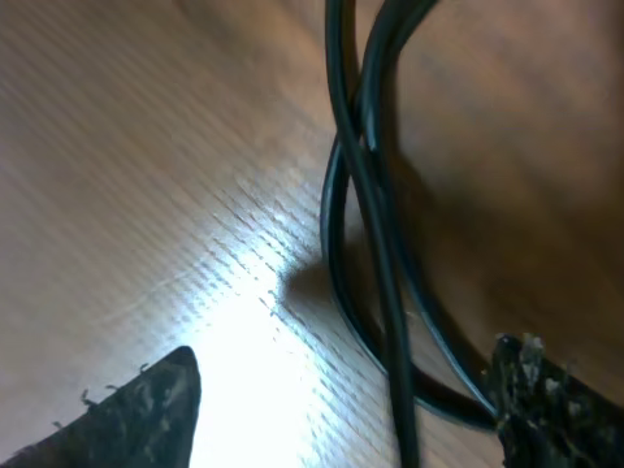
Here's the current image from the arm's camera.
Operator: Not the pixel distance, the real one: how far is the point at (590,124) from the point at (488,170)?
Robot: That's roughly 1.0 inches.
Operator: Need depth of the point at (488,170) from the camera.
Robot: 3.9 inches, roughly.
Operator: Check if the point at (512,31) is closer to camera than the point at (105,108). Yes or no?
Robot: Yes
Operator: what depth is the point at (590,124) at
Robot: About 3.6 inches.
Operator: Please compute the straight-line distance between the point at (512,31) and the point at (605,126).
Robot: Around 1.2 inches.
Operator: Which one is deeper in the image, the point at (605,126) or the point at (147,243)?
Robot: That would be the point at (147,243).
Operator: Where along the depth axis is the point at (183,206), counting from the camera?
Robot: Estimated at 4.7 inches.
